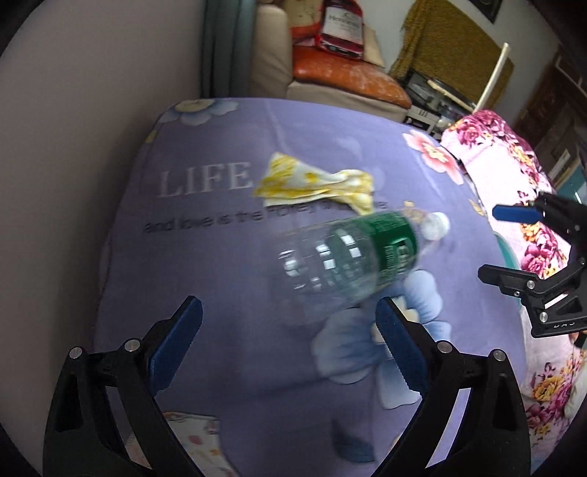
Guess how far the point at (324, 257) is from the lens. Use metres. Roughly is fine. Leave out the unit. 0.14
Where along the depth axis is the point at (119, 93), counting from the camera, in metres? Roughly is fine. Leave out the unit. 0.20
Please report the distance between the lens and the point at (350, 241). Use metres. Roughly is fine. Leave out the unit. 0.14
Is the point at (338, 50) in front of the point at (376, 223), as seen from the camera? nope
Which is the more distant of the point at (461, 146) and the point at (379, 175)? point at (461, 146)
